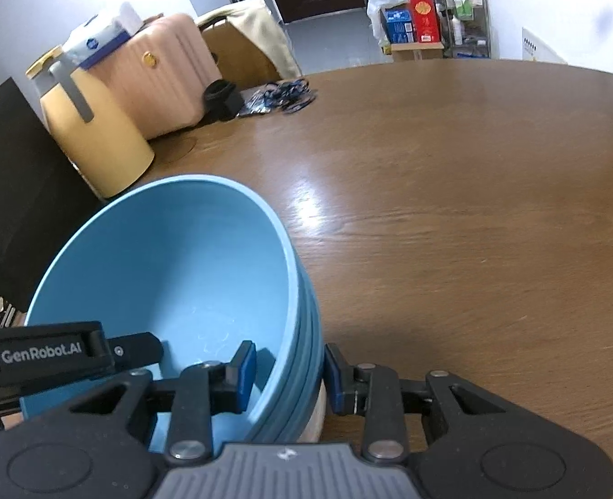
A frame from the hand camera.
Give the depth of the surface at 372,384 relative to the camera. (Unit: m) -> 0.080 m.
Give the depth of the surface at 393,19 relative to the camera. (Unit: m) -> 1.491 m.
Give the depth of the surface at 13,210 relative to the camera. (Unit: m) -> 0.350 m.
